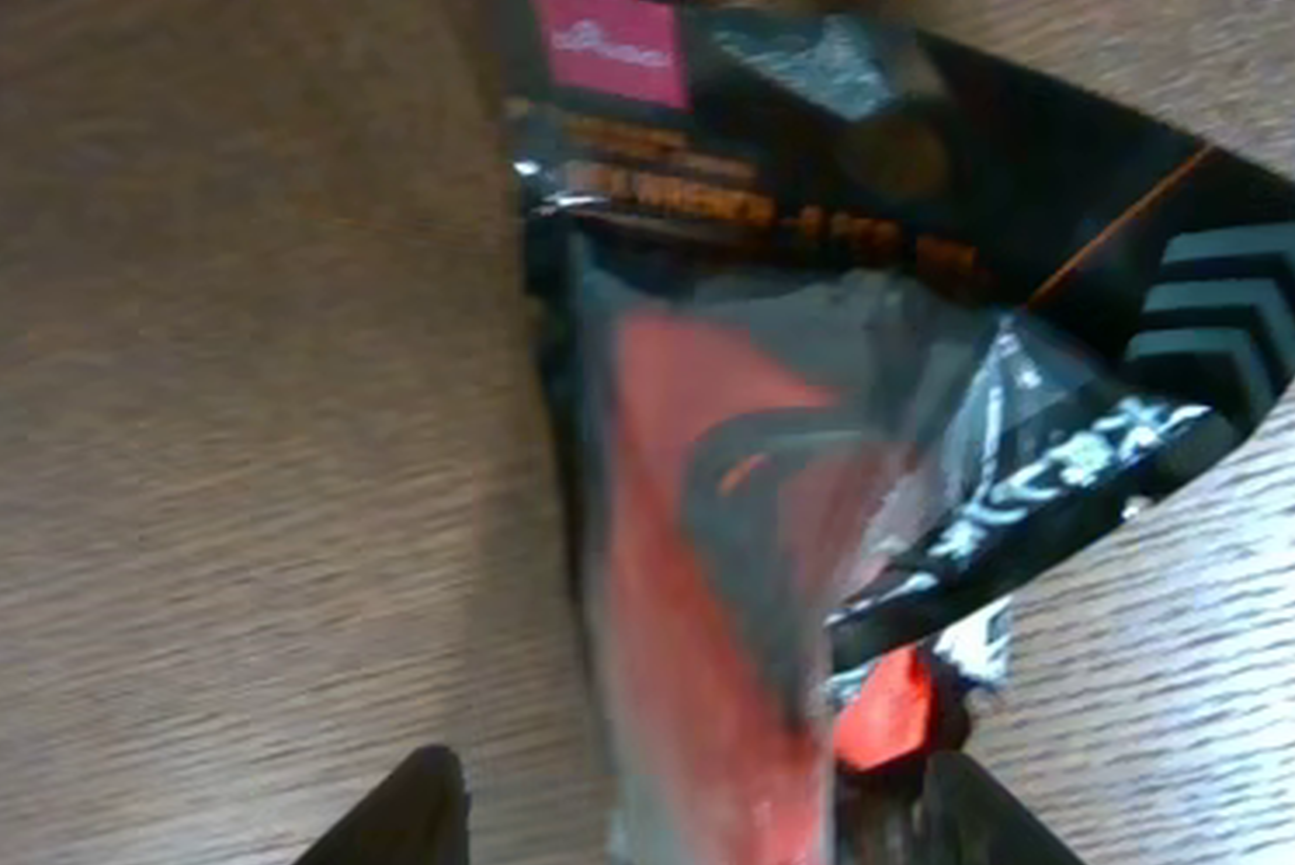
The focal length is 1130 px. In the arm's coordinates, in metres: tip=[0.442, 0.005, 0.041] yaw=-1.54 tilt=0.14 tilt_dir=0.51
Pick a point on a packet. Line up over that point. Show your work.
Packet: pixel (928, 300)
Where the gripper would land: (690, 739)
Offset right in the picture: about 0.021 m
Offset up in the picture: about 0.037 m
Picture right, in the arm's axes = (cos(yaw), sin(yaw)) = (cos(-1.54), sin(-1.54)) = (0.031, -1.000)
Picture up, in the arm's axes = (-sin(yaw), cos(yaw)) = (1.000, 0.031)
Move = offset right * picture right + offset up * picture up = 0.021 * (0.031, -1.000) + 0.037 * (1.000, 0.031) = (0.038, -0.020) m
New position = tip + move = (0.442, 0.005) + (0.038, -0.020) = (0.480, -0.015) m
Distance to move = sqrt(0.038^2 + (-0.020)^2) = 0.043 m
Lined up already (within 0.02 m)? 0.043 >= 0.02, so no
